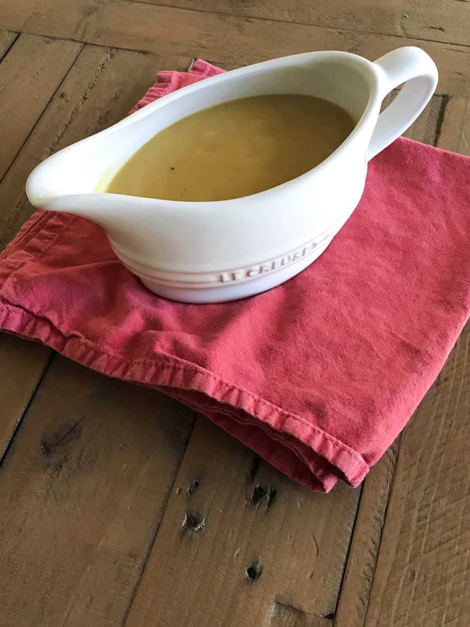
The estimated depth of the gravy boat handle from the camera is 0.477 m.
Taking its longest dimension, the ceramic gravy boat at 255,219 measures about 0.200 m.
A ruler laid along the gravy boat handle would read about 0.063 m.
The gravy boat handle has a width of 0.026 m.
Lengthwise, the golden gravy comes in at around 0.131 m.
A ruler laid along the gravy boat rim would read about 0.179 m.
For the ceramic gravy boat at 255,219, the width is 0.105 m.
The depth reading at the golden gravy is 0.467 m.
